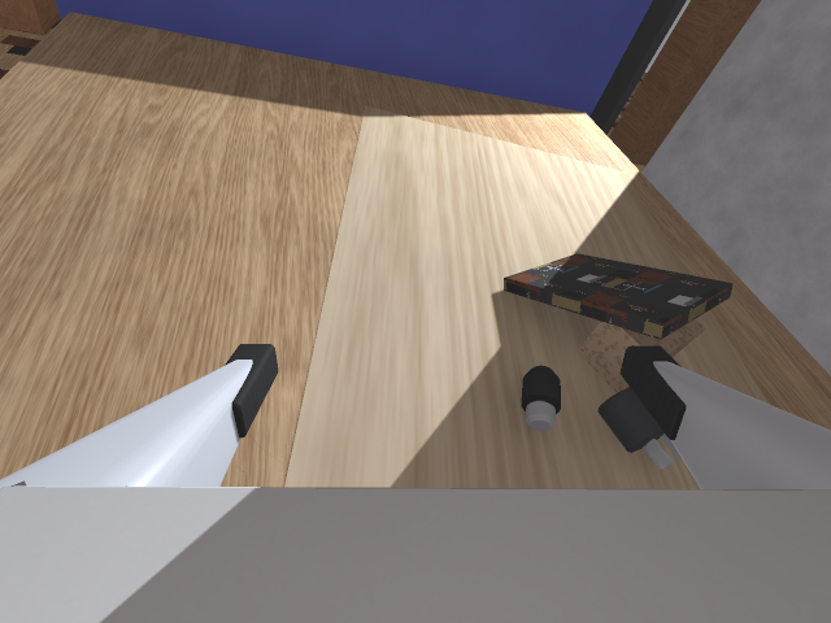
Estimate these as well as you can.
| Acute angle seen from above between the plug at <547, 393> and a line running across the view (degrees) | 77 |
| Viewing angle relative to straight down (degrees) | 44 |
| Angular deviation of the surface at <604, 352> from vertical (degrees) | 0 |
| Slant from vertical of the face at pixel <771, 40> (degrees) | 0 |
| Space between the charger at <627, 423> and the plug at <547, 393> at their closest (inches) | 1 |
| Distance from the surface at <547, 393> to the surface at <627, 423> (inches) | 2 |
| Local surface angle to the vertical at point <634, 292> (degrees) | 59 |
